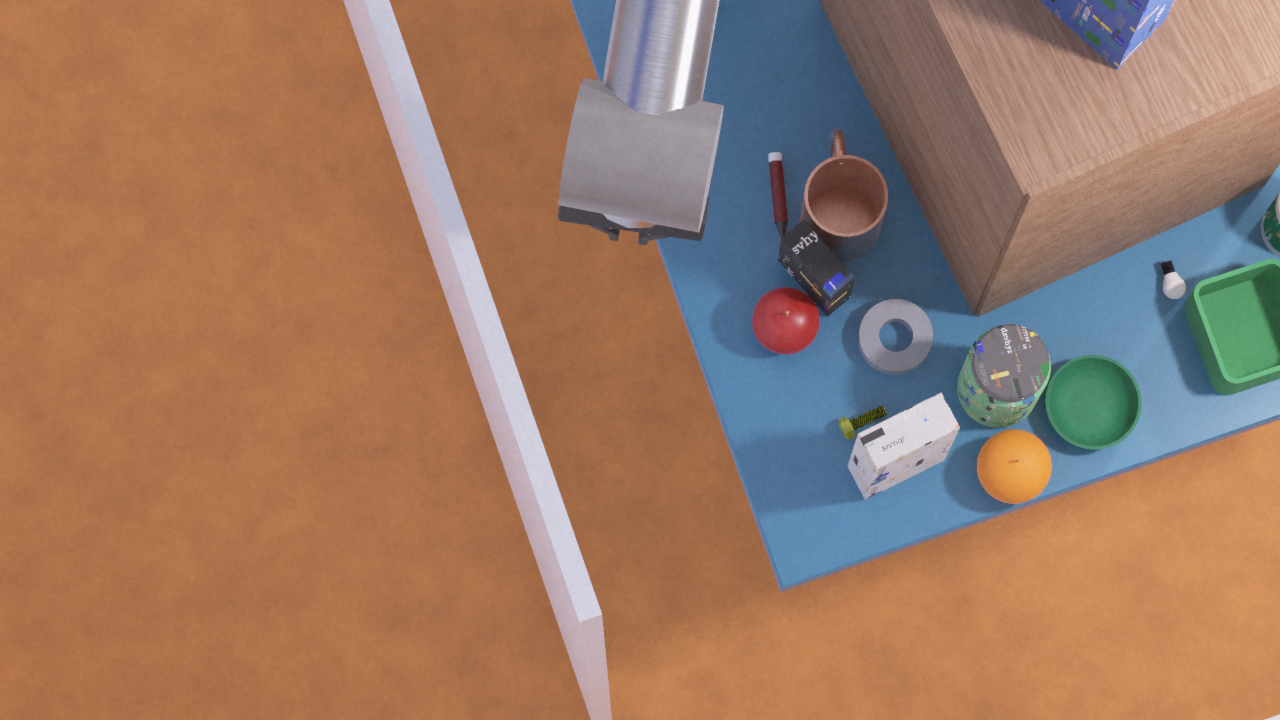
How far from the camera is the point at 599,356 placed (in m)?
4.192

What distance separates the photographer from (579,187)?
3.026 meters

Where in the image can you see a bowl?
(1093, 402)

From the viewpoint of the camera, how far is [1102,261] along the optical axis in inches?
139.30

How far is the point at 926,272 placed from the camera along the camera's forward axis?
353.6 cm

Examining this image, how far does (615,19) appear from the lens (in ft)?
9.998

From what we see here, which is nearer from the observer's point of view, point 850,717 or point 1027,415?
point 1027,415

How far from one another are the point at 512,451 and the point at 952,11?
0.650 metres

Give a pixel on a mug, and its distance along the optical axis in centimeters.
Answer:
[845,202], 354.5 centimeters

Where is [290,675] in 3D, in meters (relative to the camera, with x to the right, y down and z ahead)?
(-0.385, 0.348, 4.125)

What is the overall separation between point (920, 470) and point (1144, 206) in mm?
335

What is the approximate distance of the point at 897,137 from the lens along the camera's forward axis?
3.502m

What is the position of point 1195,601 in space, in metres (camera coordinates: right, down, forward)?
(0.614, 0.267, 4.139)

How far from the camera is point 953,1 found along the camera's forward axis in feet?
10.117

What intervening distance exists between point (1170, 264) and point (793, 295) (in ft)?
1.182

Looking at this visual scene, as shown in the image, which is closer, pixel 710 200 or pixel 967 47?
pixel 967 47

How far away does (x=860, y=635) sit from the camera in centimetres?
413.2

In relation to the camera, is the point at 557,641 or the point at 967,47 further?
the point at 557,641

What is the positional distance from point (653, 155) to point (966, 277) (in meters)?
0.558
